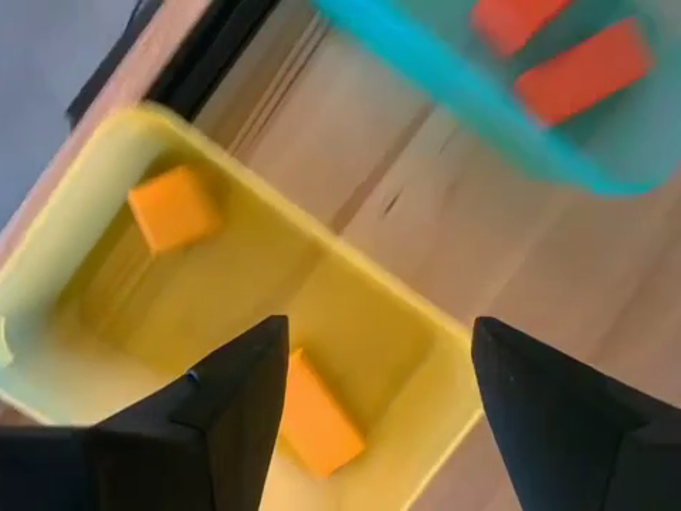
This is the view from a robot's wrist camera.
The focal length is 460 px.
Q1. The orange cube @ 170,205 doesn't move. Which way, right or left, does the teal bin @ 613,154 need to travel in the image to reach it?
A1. left

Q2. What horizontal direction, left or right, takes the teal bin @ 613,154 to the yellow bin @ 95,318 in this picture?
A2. left

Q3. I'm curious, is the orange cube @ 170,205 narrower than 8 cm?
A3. yes

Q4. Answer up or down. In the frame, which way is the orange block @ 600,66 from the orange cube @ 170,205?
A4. up

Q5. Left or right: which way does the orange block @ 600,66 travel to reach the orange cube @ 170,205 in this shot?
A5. left

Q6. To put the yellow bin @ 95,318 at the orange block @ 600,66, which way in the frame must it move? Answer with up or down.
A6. up

